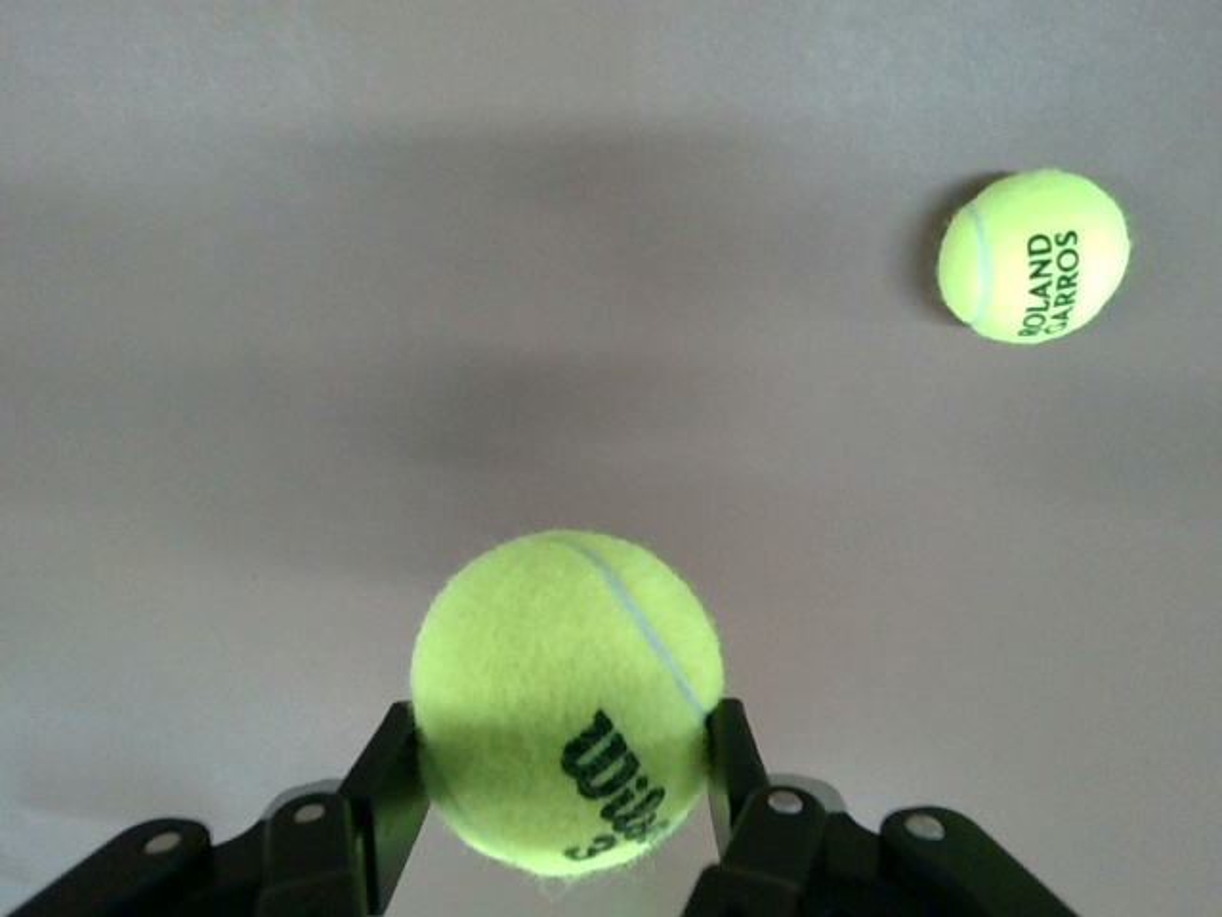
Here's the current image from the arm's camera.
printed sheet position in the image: Not in view.
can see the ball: True.
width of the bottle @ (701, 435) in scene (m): No bottle in view.
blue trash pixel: Blue trash not found.
